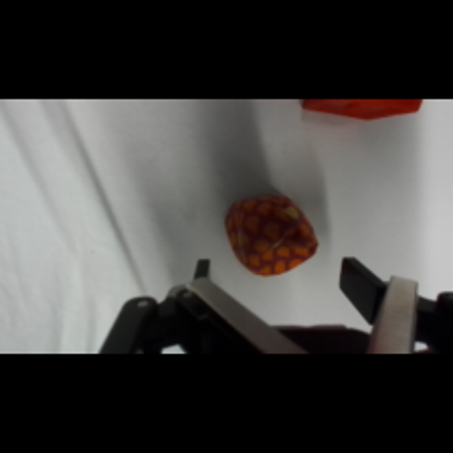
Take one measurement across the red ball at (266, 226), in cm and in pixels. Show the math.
Actual size ≈ 6.6 cm
Endpoints: (253, 199), (288, 270)
Size in pixels = √((288 - 253)² + (270 - 199)²) = 79 px
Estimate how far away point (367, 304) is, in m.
0.122
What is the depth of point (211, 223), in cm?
21.6
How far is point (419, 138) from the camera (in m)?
0.199
